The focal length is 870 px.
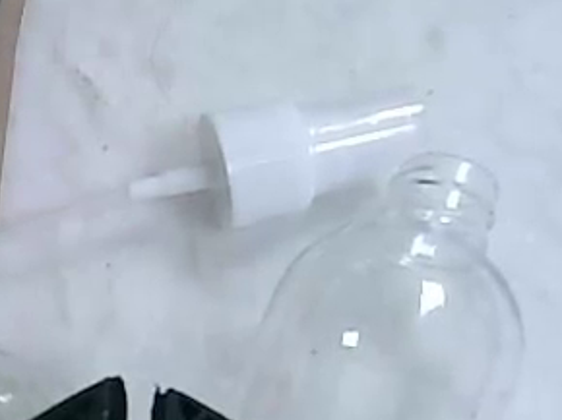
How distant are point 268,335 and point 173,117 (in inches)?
2.16

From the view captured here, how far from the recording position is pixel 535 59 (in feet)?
0.692

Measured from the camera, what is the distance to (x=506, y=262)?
0.609 ft

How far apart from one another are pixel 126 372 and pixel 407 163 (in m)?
0.075

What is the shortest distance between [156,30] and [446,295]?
8.9cm

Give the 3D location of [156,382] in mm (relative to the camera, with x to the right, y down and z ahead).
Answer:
(-24, 33, 165)

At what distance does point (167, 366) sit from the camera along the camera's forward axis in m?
0.167

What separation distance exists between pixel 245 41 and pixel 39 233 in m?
0.066

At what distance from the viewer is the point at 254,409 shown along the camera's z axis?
165 mm

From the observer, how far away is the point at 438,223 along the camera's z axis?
188 millimetres

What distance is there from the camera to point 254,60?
204mm

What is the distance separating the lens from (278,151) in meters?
0.179

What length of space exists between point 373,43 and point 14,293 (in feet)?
0.326

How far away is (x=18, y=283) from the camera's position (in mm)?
172

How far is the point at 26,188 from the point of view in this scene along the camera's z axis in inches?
7.18

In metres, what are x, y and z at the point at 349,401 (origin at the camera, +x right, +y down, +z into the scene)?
(0.013, 0.037, 0.168)

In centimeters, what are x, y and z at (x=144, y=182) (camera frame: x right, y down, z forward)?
(-2.8, -0.6, 18.0)

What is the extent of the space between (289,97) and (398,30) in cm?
3.2
